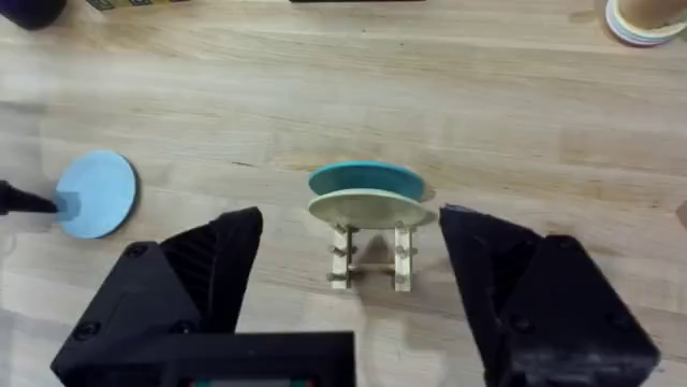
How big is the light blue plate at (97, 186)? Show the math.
Actual size ≈ 11.6 cm
Edge pixels: (95, 152), (95, 238)
Size in the image = 238 − 152 = 86 px
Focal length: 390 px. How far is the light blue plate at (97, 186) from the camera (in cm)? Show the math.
Depth = focal length × actual size ÷ size in the image = 390 × 11.6 ÷ 86 = 52.6 cm
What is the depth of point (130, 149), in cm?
51.9
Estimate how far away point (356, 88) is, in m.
0.484
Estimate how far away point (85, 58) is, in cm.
56.6
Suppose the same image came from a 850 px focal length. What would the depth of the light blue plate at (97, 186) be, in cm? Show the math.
Depth = focal length × actual size ÷ size in the image = 850 × 11.6 ÷ 86 = 114.7 cm
